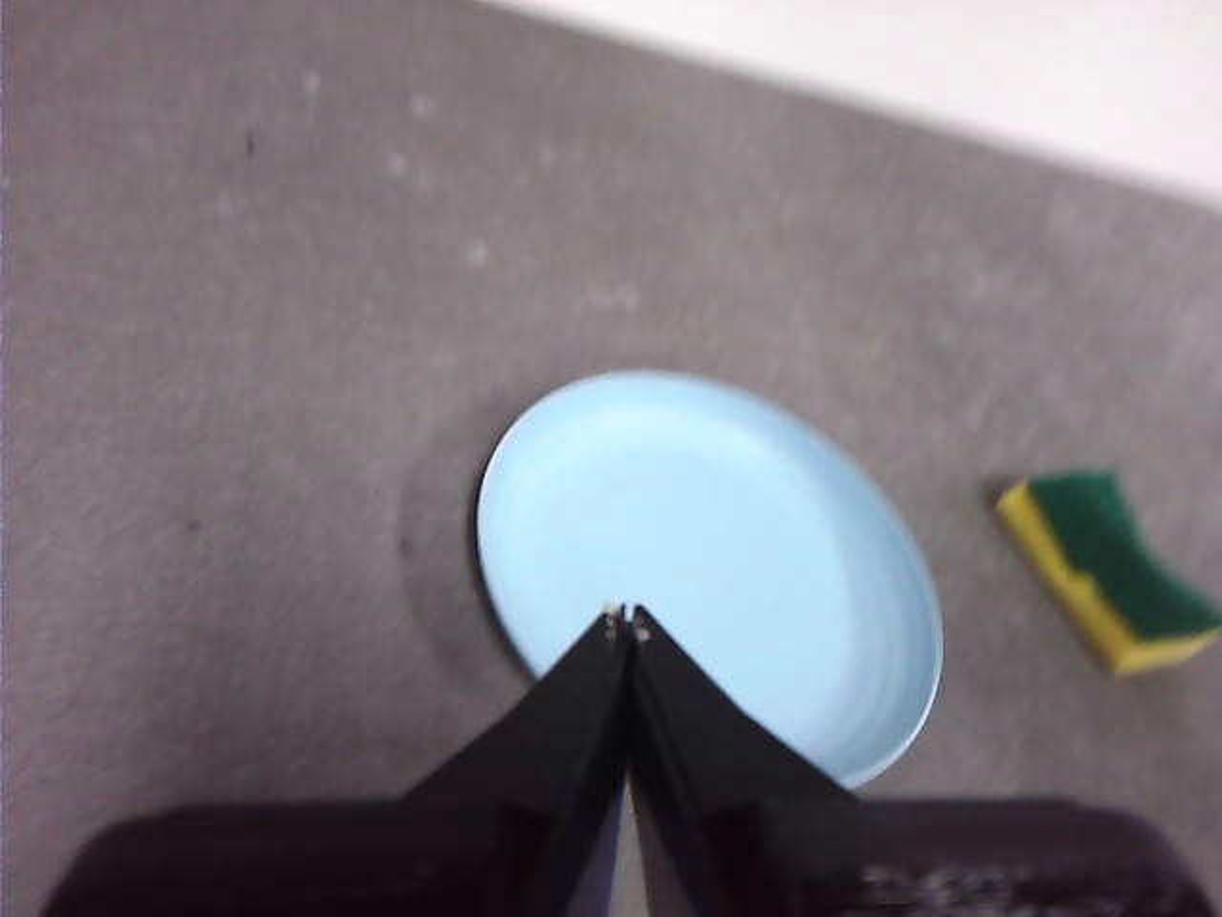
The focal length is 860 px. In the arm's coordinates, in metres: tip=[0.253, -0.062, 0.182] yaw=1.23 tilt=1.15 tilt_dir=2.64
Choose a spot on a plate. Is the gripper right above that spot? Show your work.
Plate: pixel (673, 495)
Spot straight below the gripper: below the picture
Error right in the picture ~ 0.081 m
Error up in the picture ~ 0.190 m
Picture right, in the arm's axes = (cos(yaw), sin(yaw)) = (cos(1.23), sin(1.23)) = (0.334, 0.942)
Picture up, in the arm's axes = (-sin(yaw), cos(yaw)) = (-0.942, 0.334)
Move = error right * picture right + error up * picture up = 0.081 * (0.334, 0.942) + 0.190 * (-0.942, 0.334) = (-0.152, 0.140) m
New position = tip + move = (0.253, -0.062) + (-0.152, 0.140) = (0.101, 0.078) m
Length of the move = sqrt((-0.152)**2 + 0.140**2) = 0.207 m
Lined up (within 0.02 m)? 0.207 >= 0.02, so no
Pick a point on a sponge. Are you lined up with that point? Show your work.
Sponge: pixel (1142, 619)
Spot straight below the gripper: below the picture
Error right in the picture ~ 0.318 m
Error up in the picture ~ 0.162 m
Picture right, in the arm's axes = (cos(yaw), sin(yaw)) = (cos(1.23), sin(1.23)) = (0.334, 0.942)
Picture up, in the arm's axes = (-sin(yaw), cos(yaw)) = (-0.942, 0.334)
Move = error right * picture right + error up * picture up = 0.318 * (0.334, 0.942) + 0.162 * (-0.942, 0.334) = (-0.046, 0.354) m
New position = tip + move = (0.253, -0.062) + (-0.046, 0.354) = (0.207, 0.292) m
Length of the move = sqrt((-0.046)**2 + 0.354**2) = 0.357 m
Lined up (within 0.02 m)? 0.357 >= 0.02, so no
